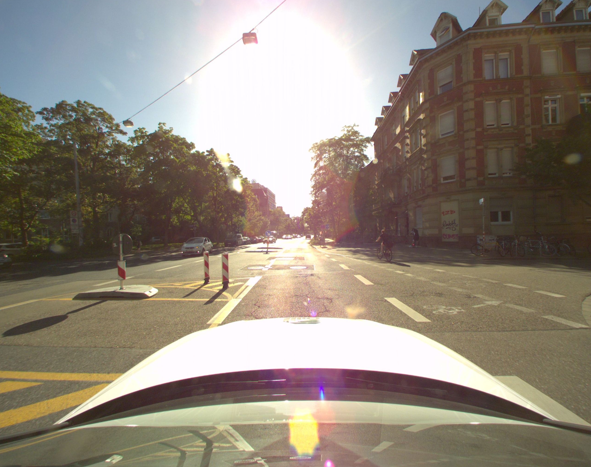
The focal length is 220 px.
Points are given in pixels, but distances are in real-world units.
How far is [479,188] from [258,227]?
1873 inches

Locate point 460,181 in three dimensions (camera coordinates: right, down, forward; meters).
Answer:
(12.55, -3.90, 16.78)

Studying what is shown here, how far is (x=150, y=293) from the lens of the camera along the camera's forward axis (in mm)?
5699

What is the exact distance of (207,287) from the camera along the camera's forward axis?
688cm

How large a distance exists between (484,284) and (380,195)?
92.1 ft

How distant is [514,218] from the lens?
16128 mm

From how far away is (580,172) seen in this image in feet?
38.0

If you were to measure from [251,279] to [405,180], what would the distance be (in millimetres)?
22397

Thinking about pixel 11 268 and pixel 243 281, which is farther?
pixel 11 268

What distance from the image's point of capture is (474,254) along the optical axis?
1295 cm

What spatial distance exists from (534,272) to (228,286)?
34.3 feet

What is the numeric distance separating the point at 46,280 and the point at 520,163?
2791 cm

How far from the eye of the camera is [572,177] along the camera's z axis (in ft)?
43.4

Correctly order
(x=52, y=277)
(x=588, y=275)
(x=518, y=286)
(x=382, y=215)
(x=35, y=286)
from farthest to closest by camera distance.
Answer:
(x=382, y=215) > (x=52, y=277) > (x=35, y=286) > (x=588, y=275) > (x=518, y=286)

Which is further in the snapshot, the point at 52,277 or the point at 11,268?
the point at 11,268

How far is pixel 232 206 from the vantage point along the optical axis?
34.0 meters

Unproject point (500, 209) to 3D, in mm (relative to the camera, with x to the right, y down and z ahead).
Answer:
(15093, -1758, 16243)

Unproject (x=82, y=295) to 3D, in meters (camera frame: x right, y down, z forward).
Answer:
(-5.43, 1.55, 5.79)

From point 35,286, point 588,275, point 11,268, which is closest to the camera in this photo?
point 588,275

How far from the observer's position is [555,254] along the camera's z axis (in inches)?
485

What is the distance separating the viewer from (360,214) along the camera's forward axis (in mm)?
29322

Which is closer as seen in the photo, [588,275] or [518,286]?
[518,286]

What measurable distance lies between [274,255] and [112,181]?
2118 cm
